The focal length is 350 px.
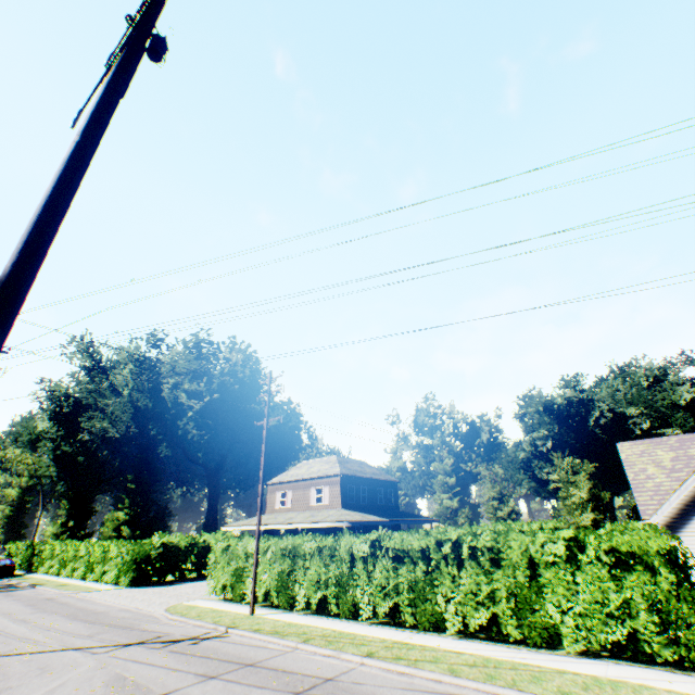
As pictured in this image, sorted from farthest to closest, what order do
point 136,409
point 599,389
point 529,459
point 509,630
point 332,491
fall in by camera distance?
point 599,389
point 136,409
point 529,459
point 332,491
point 509,630

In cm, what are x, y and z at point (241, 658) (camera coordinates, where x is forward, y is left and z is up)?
(1080, 329, -967)

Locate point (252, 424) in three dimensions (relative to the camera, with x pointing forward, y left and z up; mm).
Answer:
(59000, 16133, -12998)

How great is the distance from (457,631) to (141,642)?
1159cm

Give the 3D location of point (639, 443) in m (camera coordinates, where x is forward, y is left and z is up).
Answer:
(21.89, -18.37, -6.05)

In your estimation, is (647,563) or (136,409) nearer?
(647,563)

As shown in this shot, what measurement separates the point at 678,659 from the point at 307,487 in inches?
1126

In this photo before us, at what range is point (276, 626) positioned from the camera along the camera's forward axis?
545 inches

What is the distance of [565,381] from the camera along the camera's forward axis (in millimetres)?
55281

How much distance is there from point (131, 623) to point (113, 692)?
828cm

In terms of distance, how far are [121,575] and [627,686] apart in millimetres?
30686

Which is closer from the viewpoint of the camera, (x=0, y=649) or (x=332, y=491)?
(x=0, y=649)

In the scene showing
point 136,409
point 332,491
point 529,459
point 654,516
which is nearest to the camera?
point 654,516

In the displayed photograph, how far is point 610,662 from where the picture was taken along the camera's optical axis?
9.27 metres

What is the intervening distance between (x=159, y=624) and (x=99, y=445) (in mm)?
59992

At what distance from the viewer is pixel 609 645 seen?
31.2 feet

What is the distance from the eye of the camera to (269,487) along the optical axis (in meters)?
37.8

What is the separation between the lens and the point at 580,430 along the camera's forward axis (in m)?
52.9

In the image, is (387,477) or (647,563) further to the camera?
(387,477)

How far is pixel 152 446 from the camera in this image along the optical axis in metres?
59.6

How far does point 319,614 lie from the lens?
630 inches

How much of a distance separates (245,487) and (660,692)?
198ft

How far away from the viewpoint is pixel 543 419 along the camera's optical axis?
5188 cm
